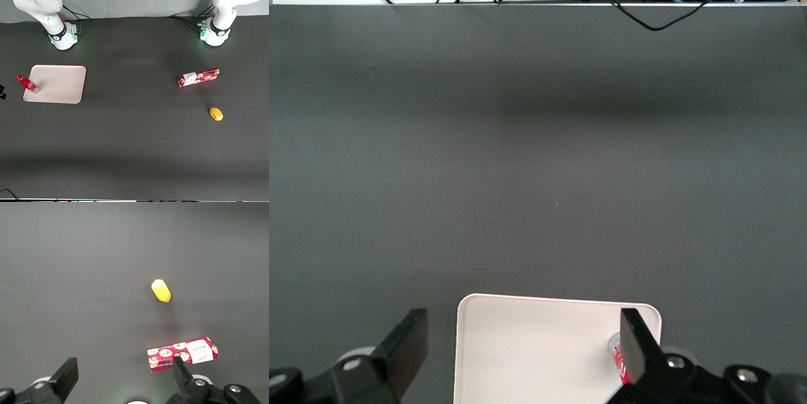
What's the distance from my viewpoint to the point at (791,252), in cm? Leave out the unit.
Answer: 59.3
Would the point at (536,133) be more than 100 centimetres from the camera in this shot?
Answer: No
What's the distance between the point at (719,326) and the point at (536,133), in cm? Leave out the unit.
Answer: 49.0
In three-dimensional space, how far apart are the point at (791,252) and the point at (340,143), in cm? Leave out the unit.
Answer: 85.2
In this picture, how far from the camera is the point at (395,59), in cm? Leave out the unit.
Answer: 58.6
